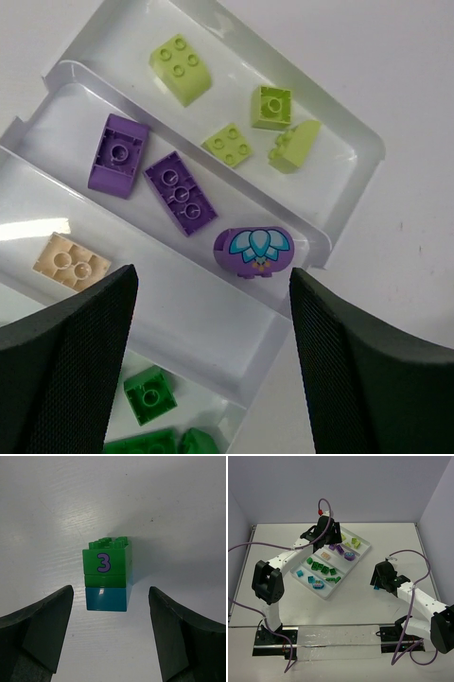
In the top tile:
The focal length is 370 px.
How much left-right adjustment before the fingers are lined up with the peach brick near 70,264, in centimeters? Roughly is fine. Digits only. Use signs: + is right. -11
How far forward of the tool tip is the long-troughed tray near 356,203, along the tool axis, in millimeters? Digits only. 149
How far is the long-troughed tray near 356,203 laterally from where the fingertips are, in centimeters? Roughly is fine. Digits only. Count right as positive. 12
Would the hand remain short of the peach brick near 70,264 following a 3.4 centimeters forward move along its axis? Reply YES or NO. YES
